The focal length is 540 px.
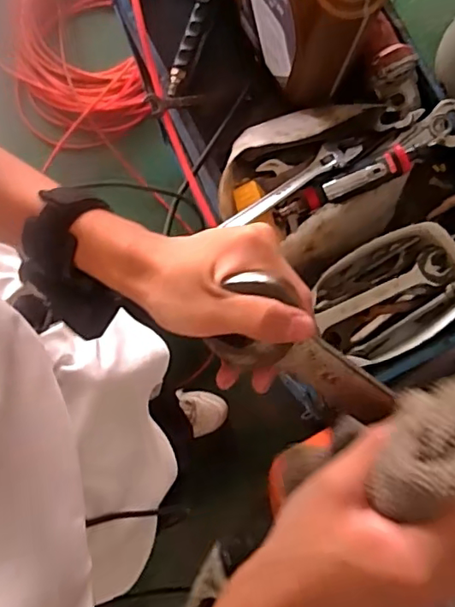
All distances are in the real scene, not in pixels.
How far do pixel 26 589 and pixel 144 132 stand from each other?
1.268 m

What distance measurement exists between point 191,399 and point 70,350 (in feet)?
3.033

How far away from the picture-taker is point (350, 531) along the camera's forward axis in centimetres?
27.8

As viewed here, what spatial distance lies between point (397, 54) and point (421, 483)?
1.976 ft

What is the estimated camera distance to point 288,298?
0.280m

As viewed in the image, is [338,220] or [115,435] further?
[338,220]

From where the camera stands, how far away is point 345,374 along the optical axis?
1.007 feet

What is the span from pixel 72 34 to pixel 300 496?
1.654 metres

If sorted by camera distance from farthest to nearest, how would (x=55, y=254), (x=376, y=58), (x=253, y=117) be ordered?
(x=253, y=117)
(x=376, y=58)
(x=55, y=254)

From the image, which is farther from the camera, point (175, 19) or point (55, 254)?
point (175, 19)

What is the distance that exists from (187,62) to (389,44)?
0.901ft

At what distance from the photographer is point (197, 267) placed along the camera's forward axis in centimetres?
29.2

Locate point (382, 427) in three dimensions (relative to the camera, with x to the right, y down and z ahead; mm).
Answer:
(81, 62, 292)

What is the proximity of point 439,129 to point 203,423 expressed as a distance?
91.2cm

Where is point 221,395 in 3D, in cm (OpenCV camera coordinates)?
(-1.2, 21.8, 139.9)

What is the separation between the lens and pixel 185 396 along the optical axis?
4.521 ft

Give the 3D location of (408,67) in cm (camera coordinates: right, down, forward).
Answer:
(24.2, -31.6, 68.1)

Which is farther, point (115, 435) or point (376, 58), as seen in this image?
point (376, 58)

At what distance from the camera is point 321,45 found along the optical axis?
619 mm

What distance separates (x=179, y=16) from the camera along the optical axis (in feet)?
2.729

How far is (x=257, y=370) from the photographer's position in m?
0.318

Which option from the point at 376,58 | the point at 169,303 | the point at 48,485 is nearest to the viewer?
the point at 169,303

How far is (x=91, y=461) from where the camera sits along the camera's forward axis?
45.9 centimetres
